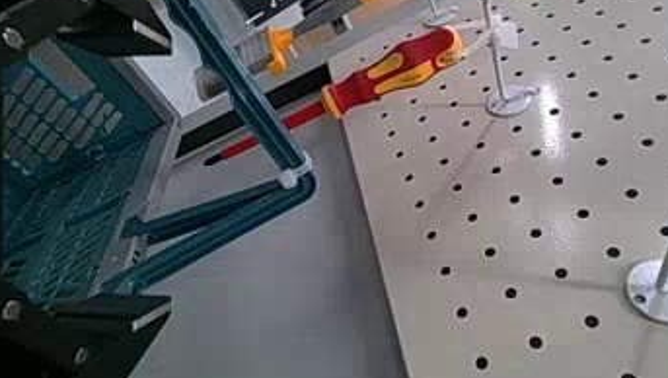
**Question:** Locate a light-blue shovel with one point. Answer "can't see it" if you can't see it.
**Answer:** can't see it

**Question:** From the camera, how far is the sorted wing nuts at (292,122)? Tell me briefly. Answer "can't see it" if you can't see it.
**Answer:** can't see it

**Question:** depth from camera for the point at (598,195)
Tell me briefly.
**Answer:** Depth: 238mm.

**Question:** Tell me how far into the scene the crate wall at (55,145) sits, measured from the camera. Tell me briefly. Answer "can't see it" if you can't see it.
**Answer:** It's 355mm away.

